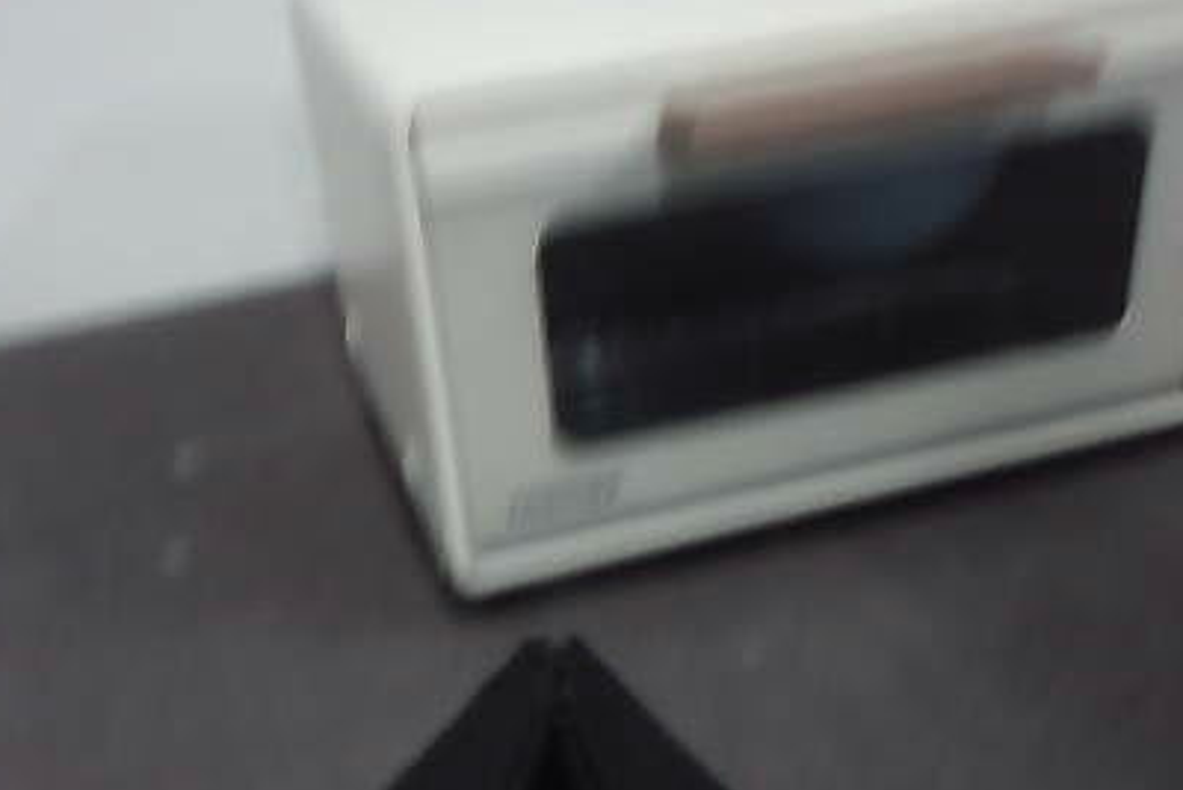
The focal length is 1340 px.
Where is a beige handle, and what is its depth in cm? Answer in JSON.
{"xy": [808, 113], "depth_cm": 40.9}
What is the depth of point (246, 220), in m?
0.742
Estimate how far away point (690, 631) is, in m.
0.490
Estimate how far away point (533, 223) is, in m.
0.406
